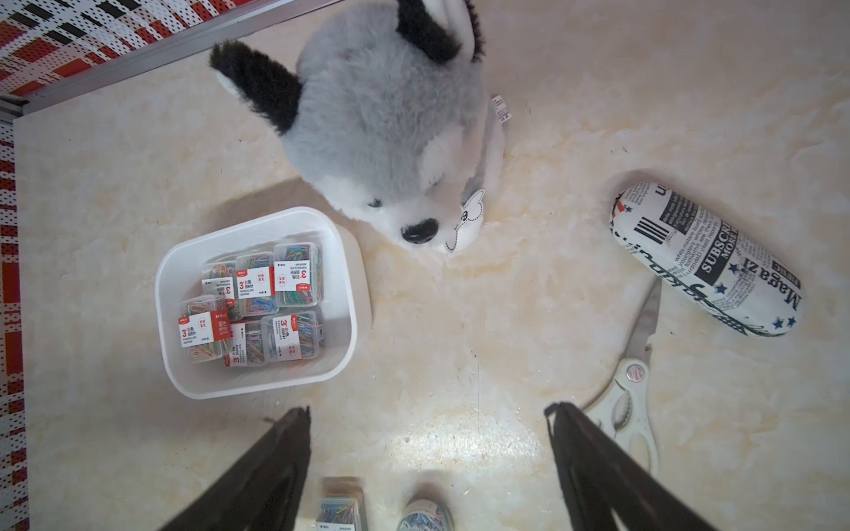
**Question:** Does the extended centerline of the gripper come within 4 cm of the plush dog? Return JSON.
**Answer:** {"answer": false}

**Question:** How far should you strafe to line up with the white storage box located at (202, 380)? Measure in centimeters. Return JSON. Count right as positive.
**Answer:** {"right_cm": -26.8}

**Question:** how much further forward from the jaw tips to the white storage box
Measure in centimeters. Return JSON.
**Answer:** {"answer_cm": 18.8}

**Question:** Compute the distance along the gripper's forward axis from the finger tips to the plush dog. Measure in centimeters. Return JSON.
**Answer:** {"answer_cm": 7.5}

